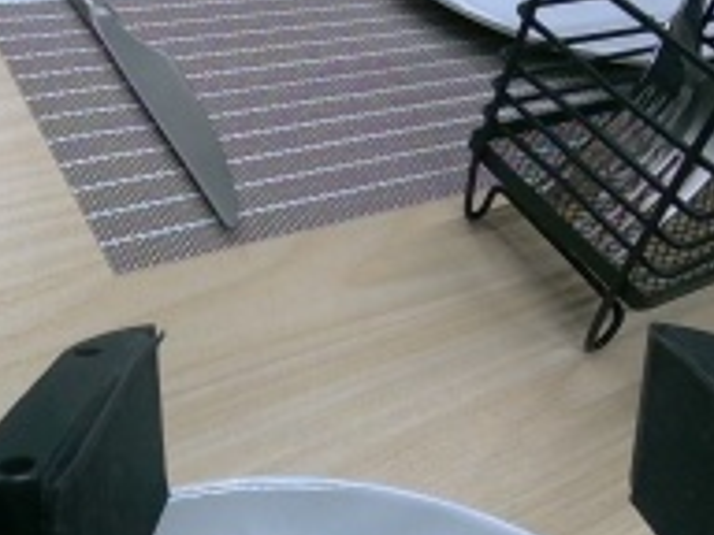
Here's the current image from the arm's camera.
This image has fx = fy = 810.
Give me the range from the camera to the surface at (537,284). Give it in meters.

0.262

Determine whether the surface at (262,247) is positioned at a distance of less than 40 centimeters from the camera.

yep

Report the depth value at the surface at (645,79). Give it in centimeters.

22.6

